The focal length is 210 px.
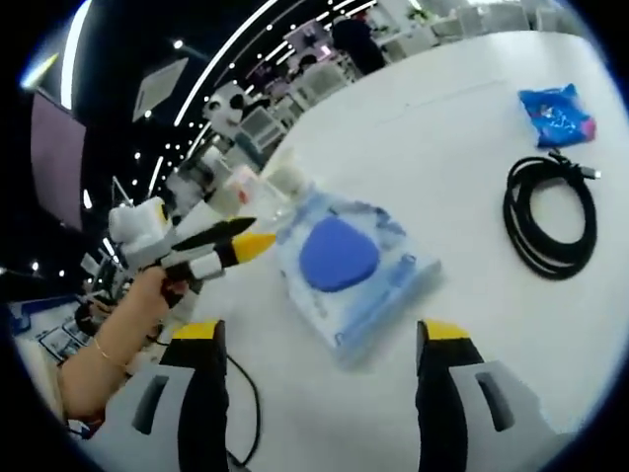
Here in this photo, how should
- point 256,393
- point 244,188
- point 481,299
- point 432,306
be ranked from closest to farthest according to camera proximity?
point 481,299, point 432,306, point 256,393, point 244,188

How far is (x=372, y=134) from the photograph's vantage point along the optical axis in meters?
0.339

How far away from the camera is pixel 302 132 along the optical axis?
68.1 centimetres

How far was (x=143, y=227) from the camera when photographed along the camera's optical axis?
0.167m

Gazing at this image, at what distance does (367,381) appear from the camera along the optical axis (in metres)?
0.125

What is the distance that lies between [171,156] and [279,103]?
322.2 cm

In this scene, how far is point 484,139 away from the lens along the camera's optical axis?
0.547 feet

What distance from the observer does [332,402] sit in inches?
5.08

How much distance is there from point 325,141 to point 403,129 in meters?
0.225

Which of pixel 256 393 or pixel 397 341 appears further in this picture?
pixel 256 393

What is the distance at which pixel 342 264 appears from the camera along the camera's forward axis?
0.200 m

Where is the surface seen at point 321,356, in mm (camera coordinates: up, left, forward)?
(-108, -6, 164)

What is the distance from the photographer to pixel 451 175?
0.592 feet

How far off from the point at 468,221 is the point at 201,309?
47.7 centimetres

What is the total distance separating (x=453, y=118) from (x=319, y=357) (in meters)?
0.347

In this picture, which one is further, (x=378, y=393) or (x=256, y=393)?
(x=256, y=393)

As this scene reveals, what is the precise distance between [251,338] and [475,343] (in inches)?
9.52

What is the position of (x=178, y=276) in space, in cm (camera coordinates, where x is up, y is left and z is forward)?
(-4.6, 15.2, 19.5)

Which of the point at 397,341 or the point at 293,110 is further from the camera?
the point at 293,110

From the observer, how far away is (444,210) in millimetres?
166

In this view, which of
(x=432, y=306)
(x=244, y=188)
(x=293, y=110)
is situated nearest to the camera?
(x=432, y=306)

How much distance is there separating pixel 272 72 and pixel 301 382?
3.590m

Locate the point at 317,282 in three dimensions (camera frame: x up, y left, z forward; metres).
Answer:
(-0.046, -0.003, 0.204)
